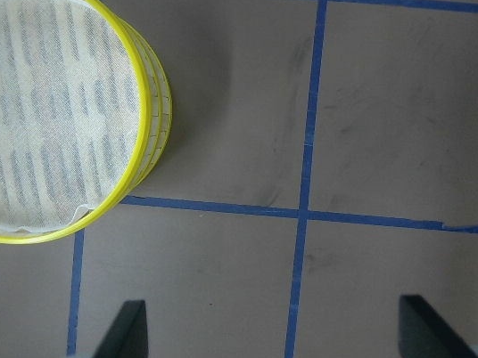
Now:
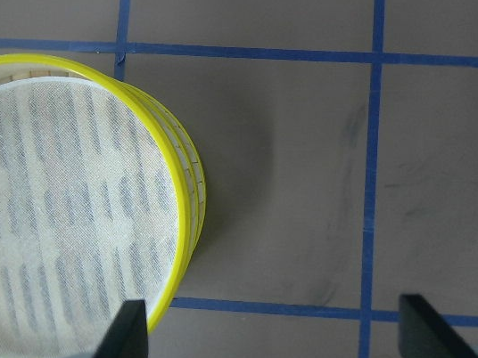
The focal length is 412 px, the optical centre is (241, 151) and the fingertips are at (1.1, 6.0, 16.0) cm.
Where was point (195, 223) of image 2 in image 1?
[157, 123]
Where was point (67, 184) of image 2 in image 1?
[50, 84]
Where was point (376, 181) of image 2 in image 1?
[317, 102]
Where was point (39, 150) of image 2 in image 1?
[27, 55]
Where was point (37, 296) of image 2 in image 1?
[25, 177]
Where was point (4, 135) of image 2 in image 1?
out of view
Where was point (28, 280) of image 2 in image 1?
[18, 164]
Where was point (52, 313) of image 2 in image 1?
[37, 191]
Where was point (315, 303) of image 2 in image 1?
[261, 204]
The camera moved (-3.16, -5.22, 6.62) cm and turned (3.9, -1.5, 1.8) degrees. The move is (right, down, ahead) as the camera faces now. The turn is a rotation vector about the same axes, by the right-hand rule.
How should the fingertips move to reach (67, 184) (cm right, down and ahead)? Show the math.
In image 1: (50, 84)
Lens distortion: small
Corrected for the turn = (50, 84) rotated by (-3.9, 1.5, -1.8) degrees = (63, 119)
Disparity in y = 119 - 184 = -65 px
Pixels from centre = 119 - 151 = -32 px
Depth = (focal length × move down - pixels from centre × move ahead) / disparity = (412 × (-5.22) - (-32) × 6.62) / (-65) = (-2150.64 - (-211.84)) / (-65) = -1938.8 / (-65) = 29.8 cm
Right of the camera = (x - centre x) × depth / focal length = (67 - 241) × 29.8 / 412 = -12.6 cm
Down from the camera = (y - centre y) × depth / focal length = (184 - 151) × 29.8 / 412 = 2.4 cm
From the fingertips = (right, down, depth) - fingertips = (-12.6, 2.4, 29.8) - (1.1, 6.0, 16.0) = (-13.7, -3.6, 13.8) cm
Between the fingers? no
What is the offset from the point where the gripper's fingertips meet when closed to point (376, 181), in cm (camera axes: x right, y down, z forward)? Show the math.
In image 1: (317, 102)
Lens distortion: small
Corrected for the turn = (317, 102) rotated by (-3.9, 1.5, -1.8) degrees = (327, 128)
Disparity in y = 128 - 181 = -53 px
Pixels from centre = 128 - 151 = -23 px
Depth = (focal length × move down - pixels from centre × move ahead) / disparity = (412 × (-5.22) - (-23) × 6.62) / (-53) = (-2150.64 - (-152.26)) / (-53) = -1998.38 / (-53) = 37.7 cm
Right of the camera = (x - centre x) × depth / focal length = (376 - 241) × 37.7 / 412 = 12.4 cm
Down from the camera = (y - centre y) × depth / focal length = (181 - 151) × 37.7 / 412 = 2.7 cm
From the fingertips = (right, down, depth) - fingertips = (12.4, 2.7, 37.7) - (1.1, 6.0, 16.0) = (11.3, -3.3, 21.7) cm
Between the fingers? no
